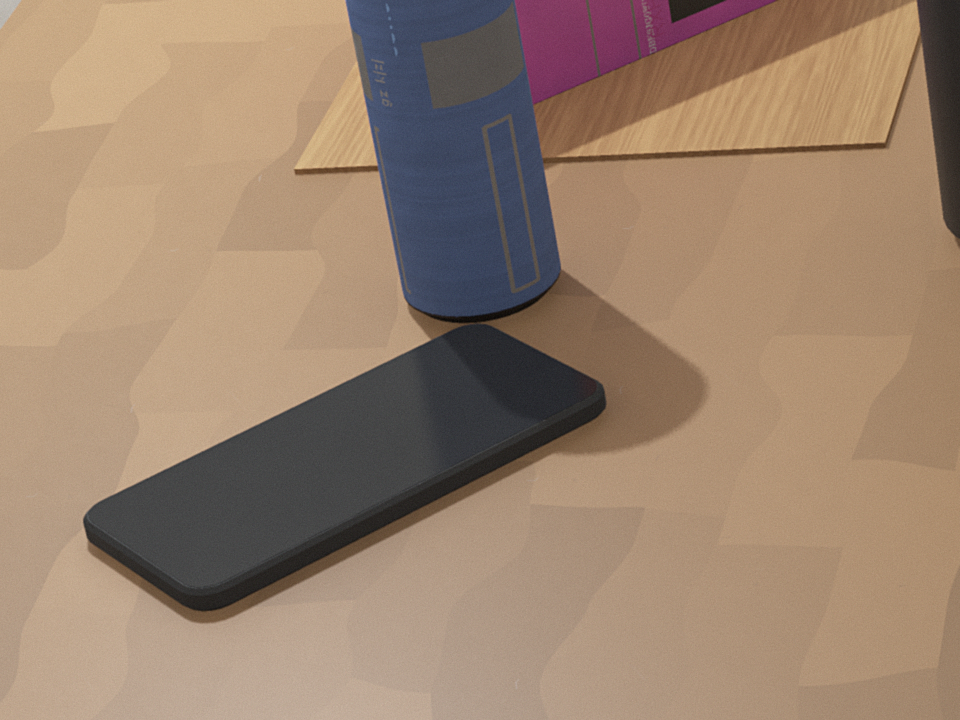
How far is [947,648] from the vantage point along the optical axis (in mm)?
1085

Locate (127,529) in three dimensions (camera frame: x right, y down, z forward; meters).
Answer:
(-0.106, 0.051, 1.200)

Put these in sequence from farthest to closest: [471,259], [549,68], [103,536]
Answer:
[549,68] → [471,259] → [103,536]

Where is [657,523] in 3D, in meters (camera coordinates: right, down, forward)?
(0.052, 0.048, 1.168)

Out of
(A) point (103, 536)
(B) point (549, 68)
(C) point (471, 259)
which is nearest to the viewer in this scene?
(A) point (103, 536)

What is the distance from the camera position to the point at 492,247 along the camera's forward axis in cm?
128.0

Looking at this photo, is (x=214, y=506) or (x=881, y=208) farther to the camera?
(x=881, y=208)

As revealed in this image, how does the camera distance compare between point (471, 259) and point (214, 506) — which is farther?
point (471, 259)

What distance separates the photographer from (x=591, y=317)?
1287 mm

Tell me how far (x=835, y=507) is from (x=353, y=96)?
1.205 ft

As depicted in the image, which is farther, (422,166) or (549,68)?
(549,68)

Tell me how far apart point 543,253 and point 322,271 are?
0.092m

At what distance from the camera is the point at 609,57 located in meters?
1.442

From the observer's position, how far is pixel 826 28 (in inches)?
57.00

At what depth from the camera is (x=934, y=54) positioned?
4.102ft

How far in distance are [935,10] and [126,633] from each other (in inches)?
12.56

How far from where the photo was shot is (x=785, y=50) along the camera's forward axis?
1.437m

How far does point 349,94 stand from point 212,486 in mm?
289

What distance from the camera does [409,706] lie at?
1104 millimetres

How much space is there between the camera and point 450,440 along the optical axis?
3.985ft

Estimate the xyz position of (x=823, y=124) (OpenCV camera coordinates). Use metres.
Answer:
(0.119, -0.082, 1.378)

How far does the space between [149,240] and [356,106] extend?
0.108 metres

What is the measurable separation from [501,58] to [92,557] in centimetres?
20.6
